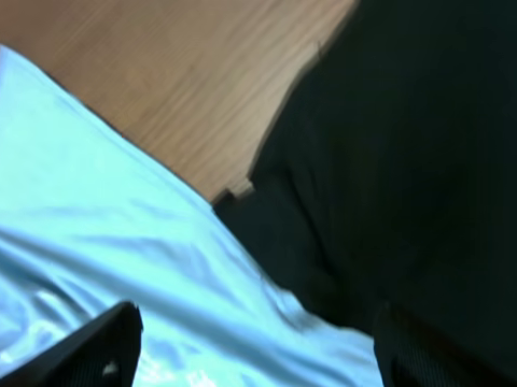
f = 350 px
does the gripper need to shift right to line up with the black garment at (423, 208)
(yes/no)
Yes
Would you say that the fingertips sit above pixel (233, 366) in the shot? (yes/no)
Yes.
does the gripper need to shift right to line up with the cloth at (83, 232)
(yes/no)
No
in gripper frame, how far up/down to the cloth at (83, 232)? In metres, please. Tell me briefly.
It's 0.116 metres down.
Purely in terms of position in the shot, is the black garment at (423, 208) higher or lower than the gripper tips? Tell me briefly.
The black garment at (423, 208) is higher in the shot.
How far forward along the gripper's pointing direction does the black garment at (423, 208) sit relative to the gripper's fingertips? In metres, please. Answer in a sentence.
The black garment at (423, 208) lies ahead of the gripper tips, along the gripper axis, by 0.168 metres.
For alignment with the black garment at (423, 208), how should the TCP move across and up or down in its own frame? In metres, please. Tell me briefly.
Shift 0.128 metres to the right and 0.051 metres down.
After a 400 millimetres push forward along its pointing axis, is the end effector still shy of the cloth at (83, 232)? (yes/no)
No
